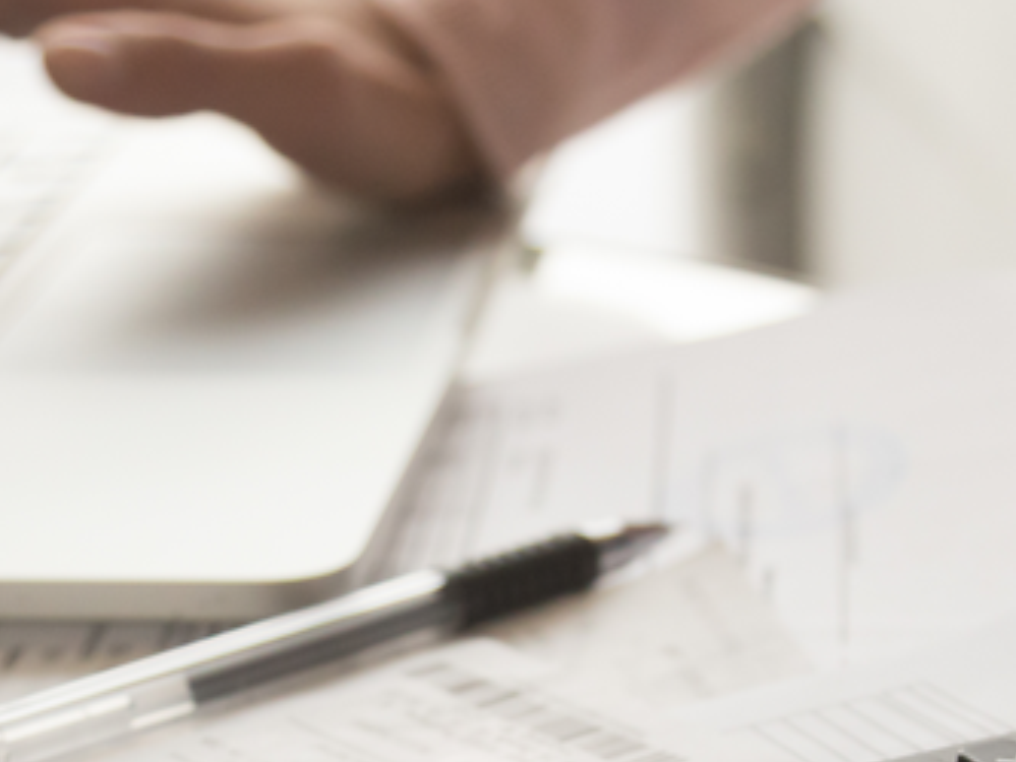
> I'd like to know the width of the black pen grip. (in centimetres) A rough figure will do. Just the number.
1
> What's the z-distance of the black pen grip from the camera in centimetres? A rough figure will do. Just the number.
48
